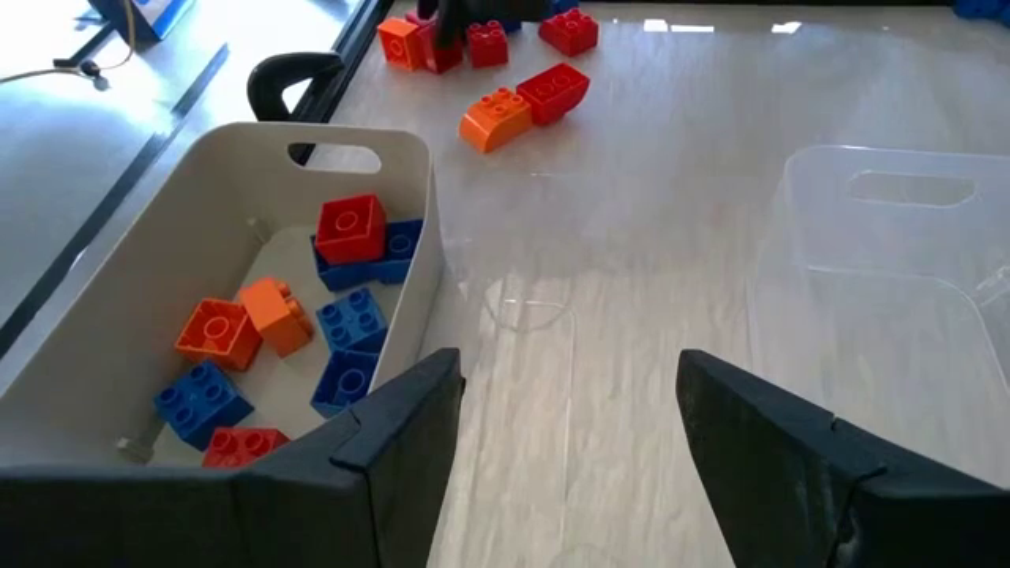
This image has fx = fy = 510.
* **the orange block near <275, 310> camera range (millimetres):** 270
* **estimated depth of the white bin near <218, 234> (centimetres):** 29.9
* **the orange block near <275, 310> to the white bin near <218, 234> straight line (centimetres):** 7.0
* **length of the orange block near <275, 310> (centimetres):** 4.1
